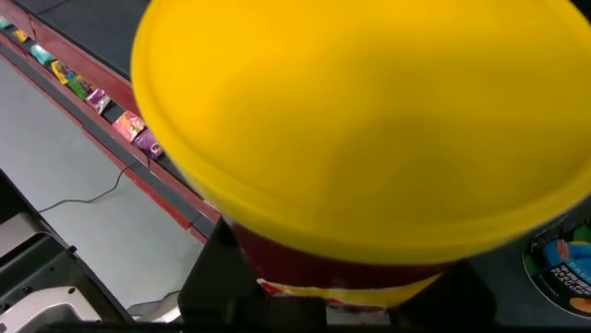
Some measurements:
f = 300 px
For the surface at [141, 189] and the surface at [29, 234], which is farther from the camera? The surface at [141, 189] is more distant.
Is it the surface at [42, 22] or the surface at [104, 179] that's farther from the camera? The surface at [104, 179] is further.
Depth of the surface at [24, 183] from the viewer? About 1.43 metres.
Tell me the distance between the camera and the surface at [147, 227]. It's 1.27 metres away.
